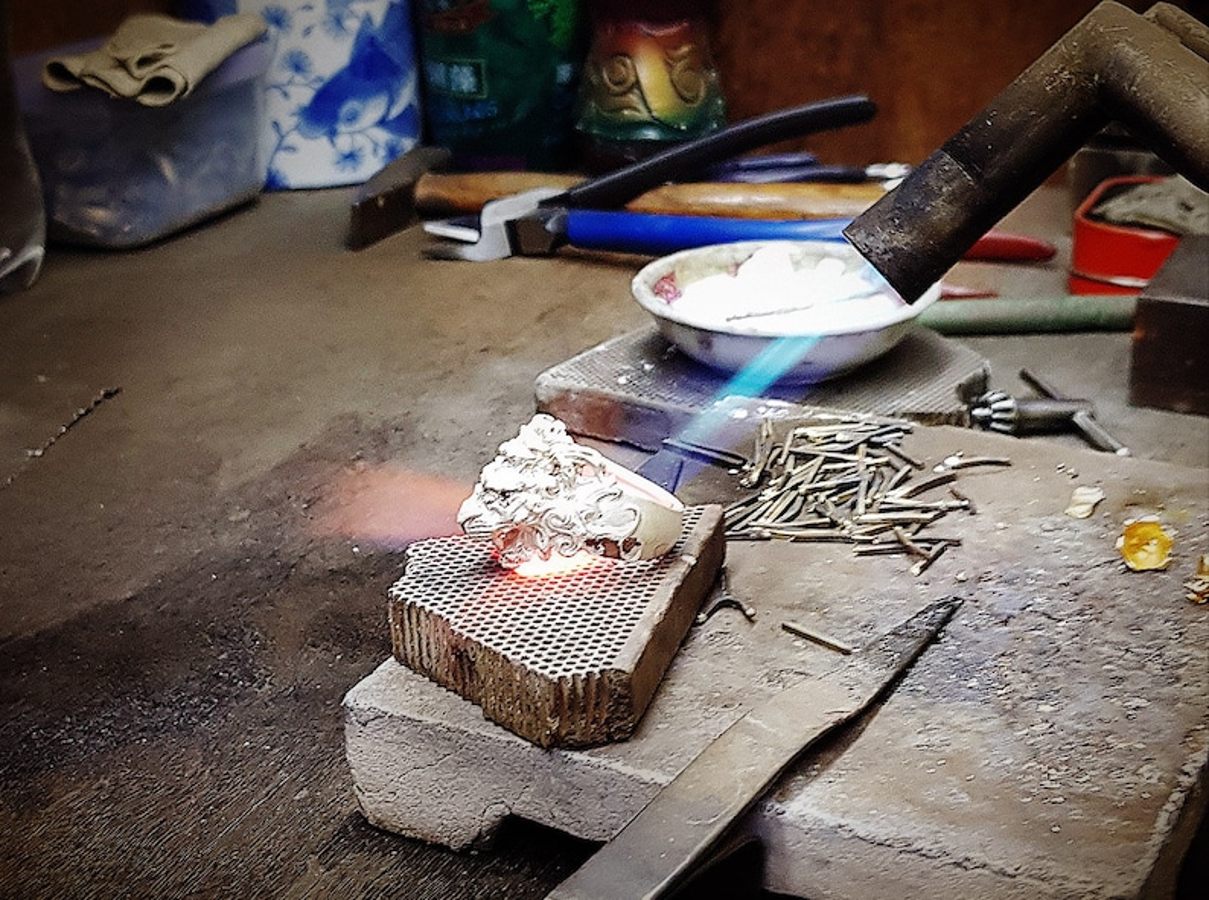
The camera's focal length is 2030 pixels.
Would you say the wooden tool handle located at (658, 200) sits under 0.32 meters away from the camera?
no
I'd like the distance from the camera to the white ceramic dish located at (769, 332). I need it in meters. Reply in plain English.
Around 0.538 meters.
I need to know which of pixel (181, 288) and pixel (666, 768) is farther from the camera. Reply in plain English.
The farther one is pixel (181, 288).
need distance pixel (389, 26) to the wooden tool handle located at (658, 200)
I need it in meters. Reply in plain English.
0.164 meters
What is the distance between the camera and pixel (1139, 710)? I need it in meters. Reply in plain English.
That's 0.412 meters.
how much further back is pixel (389, 26) compared to the red plastic container located at (1115, 247)
I need it in meters. Reply in plain English.
0.180 meters farther.
